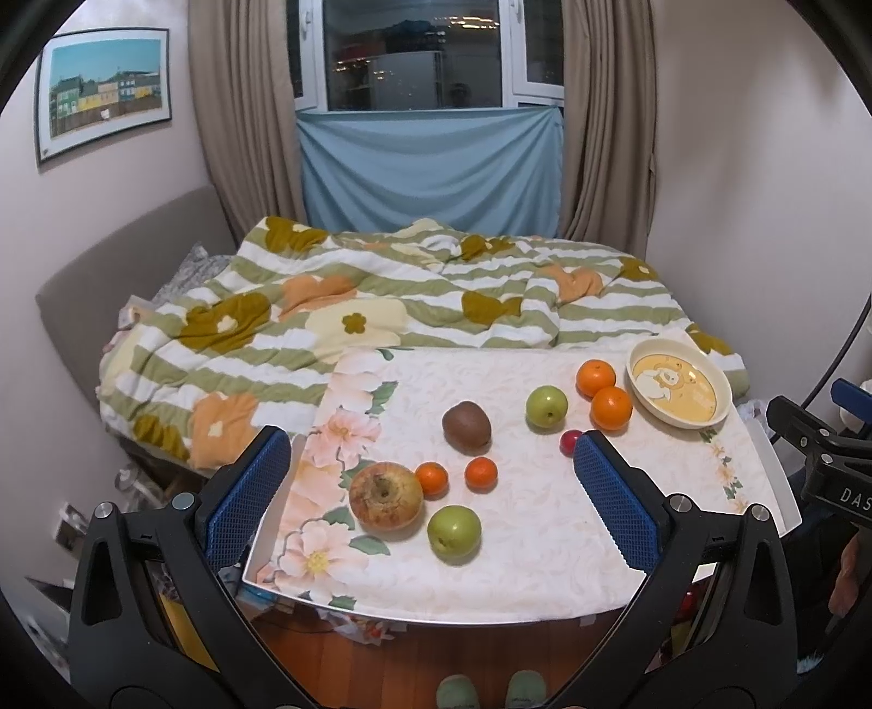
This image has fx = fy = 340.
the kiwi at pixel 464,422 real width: 5.5 cm.
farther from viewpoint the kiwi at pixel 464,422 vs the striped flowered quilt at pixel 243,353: The striped flowered quilt.
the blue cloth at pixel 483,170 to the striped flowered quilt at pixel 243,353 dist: 132.1 cm.
